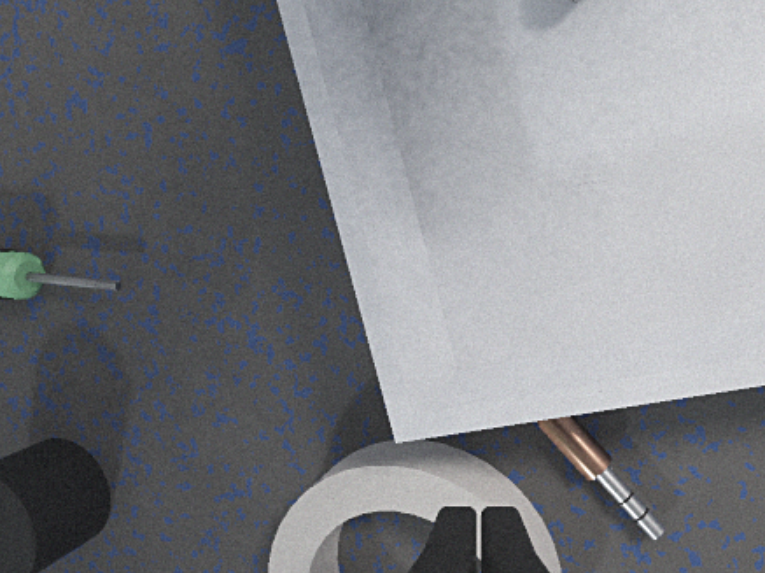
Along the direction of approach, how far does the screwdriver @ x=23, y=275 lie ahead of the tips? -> 12.5 cm
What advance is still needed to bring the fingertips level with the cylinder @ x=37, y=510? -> 11.1 cm
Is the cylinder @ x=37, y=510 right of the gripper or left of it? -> Left
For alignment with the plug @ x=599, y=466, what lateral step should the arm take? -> Right: 4.1 cm
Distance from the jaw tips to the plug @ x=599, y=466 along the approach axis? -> 7.4 cm
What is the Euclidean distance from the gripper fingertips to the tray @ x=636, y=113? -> 13.7 cm
